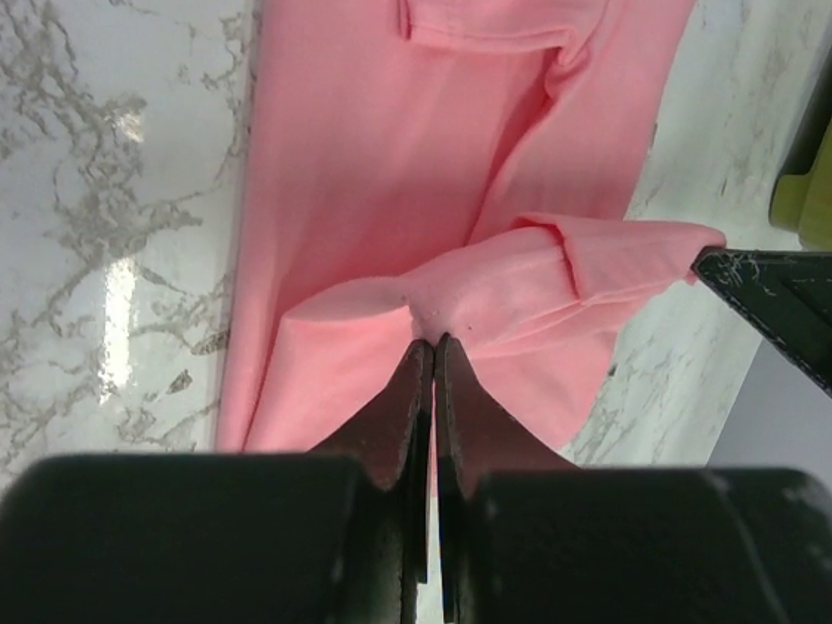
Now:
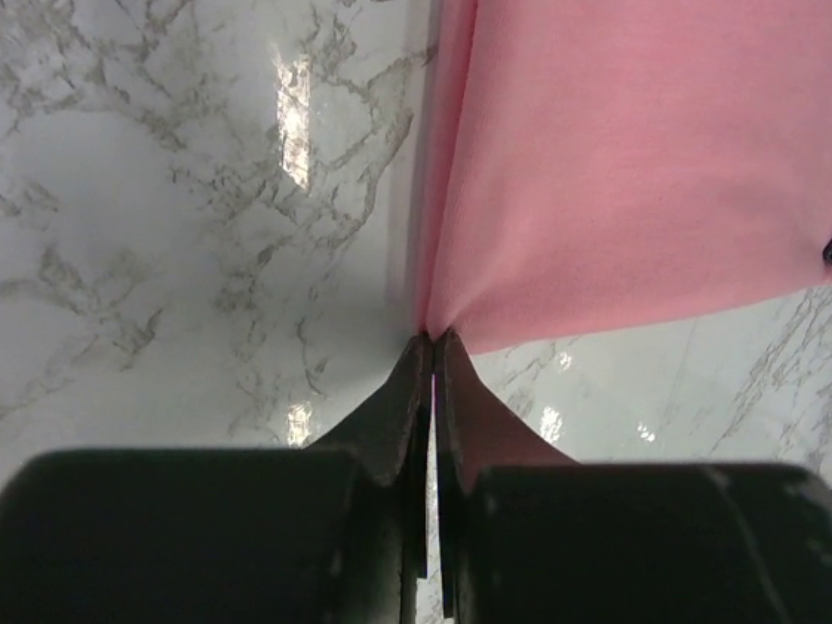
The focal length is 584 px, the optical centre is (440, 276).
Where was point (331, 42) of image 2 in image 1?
[138, 421]
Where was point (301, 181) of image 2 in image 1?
hidden
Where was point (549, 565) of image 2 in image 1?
on the gripper
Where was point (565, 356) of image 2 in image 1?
hidden
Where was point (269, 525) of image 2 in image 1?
on the gripper
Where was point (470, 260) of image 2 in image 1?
hidden
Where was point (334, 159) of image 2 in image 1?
hidden
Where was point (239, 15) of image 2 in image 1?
[76, 424]
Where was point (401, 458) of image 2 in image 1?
on the gripper
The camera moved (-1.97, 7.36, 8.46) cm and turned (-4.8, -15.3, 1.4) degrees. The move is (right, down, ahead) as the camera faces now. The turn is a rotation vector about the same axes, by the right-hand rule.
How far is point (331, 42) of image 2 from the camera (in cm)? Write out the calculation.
Same point in image 1: (138, 421)
Lens distortion: small
Corrected for the turn = (138, 421) rotated by (4.8, 15.3, -1.4) degrees = (321, 364)
Parallax in y = 364 − 42 = 322 px
Pixels from centre = 364 − 276 = 88 px
Depth = (focal length × move down − pixels from centre × move ahead) / parallax = (584 × 7.36 − 88 × 8.46) / 322 = (4298.24 − 744.48) / 322 = 3553.76 / 322 = 11.0 cm
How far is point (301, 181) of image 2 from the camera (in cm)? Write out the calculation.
Same point in image 1: hidden, so can't triangulate
Estimated depth ≈ 11.7 cm
